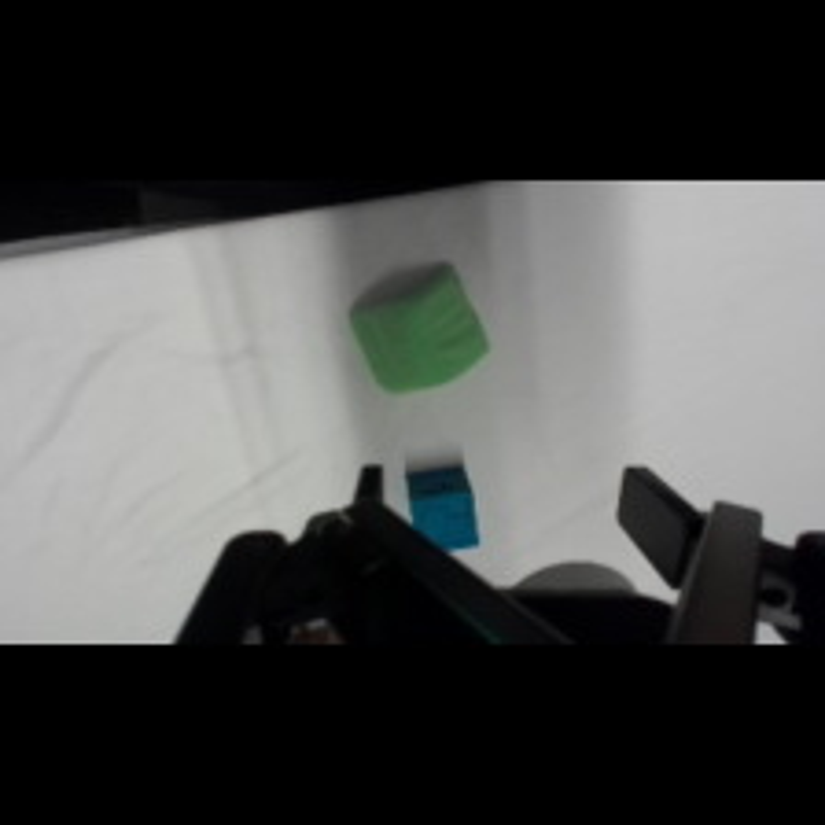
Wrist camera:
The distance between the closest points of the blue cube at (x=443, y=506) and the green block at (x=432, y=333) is 0.082 m.
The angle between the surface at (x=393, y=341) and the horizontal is 35 deg.
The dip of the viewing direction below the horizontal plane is 74 deg.
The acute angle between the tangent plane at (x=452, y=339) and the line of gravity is 57 deg.
